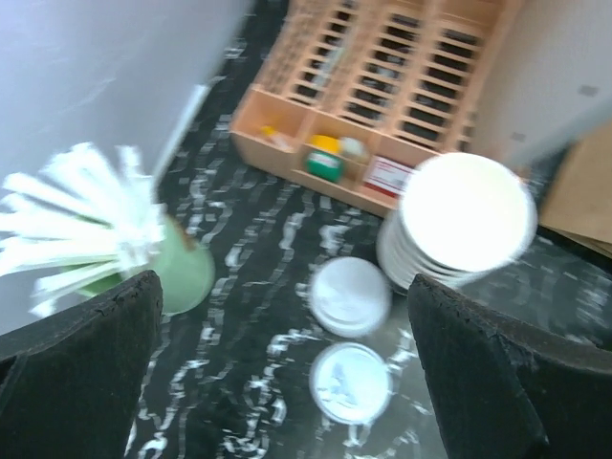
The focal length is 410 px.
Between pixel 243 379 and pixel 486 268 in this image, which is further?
pixel 243 379

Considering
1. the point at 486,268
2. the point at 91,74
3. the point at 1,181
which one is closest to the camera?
the point at 486,268

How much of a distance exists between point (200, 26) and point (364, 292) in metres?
0.45

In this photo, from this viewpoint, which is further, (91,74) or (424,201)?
(91,74)

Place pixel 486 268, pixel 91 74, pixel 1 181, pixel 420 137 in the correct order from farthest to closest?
pixel 420 137 > pixel 91 74 > pixel 1 181 > pixel 486 268

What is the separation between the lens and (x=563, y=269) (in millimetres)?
500

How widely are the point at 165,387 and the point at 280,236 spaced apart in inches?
9.18

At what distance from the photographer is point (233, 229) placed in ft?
1.79

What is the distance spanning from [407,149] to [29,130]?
0.40m

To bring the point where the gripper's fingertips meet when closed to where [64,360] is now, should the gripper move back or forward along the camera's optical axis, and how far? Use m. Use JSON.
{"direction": "back", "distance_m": 0.065}

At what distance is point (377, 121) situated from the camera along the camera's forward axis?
570 millimetres

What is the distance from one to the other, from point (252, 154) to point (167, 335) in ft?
0.83

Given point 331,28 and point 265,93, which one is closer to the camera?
point 265,93

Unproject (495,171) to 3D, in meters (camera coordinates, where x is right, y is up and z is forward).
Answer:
(0.136, 0.042, 0.302)

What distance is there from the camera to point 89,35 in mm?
427

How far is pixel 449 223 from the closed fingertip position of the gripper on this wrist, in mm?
182

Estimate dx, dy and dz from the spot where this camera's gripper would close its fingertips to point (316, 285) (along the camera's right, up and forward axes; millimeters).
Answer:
(19, -45, 326)

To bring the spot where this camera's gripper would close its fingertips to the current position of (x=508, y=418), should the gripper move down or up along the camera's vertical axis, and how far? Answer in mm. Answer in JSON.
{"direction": "down", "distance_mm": 19}

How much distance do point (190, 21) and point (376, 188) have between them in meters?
0.35

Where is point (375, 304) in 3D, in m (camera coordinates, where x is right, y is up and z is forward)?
(0.077, -0.083, 0.463)

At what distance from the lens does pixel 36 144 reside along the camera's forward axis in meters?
0.41

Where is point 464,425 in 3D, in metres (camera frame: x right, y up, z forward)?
(0.040, -0.049, 0.105)

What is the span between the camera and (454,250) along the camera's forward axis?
288mm

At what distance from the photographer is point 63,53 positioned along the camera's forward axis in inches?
15.91

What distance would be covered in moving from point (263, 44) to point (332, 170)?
0.27 m

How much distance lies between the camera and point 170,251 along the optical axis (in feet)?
1.33

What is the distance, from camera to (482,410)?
0.311 ft
